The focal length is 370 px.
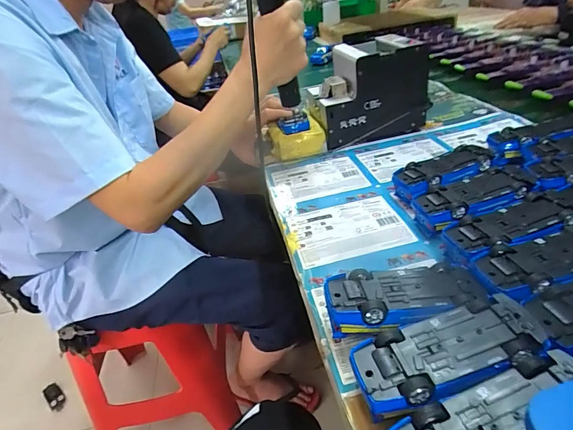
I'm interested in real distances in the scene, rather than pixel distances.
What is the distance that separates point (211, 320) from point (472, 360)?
0.55 m

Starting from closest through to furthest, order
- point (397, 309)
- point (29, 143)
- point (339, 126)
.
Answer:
1. point (397, 309)
2. point (29, 143)
3. point (339, 126)

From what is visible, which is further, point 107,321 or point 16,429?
point 16,429

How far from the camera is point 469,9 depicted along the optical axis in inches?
74.07

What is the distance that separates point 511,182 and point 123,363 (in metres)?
1.21

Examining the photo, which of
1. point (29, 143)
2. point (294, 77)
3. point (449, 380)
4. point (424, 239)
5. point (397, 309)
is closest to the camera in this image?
point (449, 380)

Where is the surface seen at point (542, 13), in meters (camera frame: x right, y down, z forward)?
(0.867, -0.684, 1.263)

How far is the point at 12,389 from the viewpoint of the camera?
3.804 feet

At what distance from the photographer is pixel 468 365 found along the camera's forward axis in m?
0.25

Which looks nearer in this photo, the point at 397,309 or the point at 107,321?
the point at 397,309

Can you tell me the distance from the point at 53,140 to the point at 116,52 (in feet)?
1.15

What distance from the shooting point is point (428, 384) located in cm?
24.3

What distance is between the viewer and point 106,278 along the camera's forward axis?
646mm

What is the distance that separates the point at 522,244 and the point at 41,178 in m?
0.56

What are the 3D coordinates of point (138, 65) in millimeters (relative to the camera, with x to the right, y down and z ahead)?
(-320, -323, 805)

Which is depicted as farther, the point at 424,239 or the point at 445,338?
the point at 424,239

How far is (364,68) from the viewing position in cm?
60.2

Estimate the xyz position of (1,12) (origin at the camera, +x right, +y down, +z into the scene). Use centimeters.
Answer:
(-34.5, -24.5, 45.2)

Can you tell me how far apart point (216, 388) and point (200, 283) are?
15.52 inches

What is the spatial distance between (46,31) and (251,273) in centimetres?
49.3

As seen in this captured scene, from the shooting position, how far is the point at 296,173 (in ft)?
2.00

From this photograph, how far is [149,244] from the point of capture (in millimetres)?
700

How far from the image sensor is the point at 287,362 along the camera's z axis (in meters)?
1.14
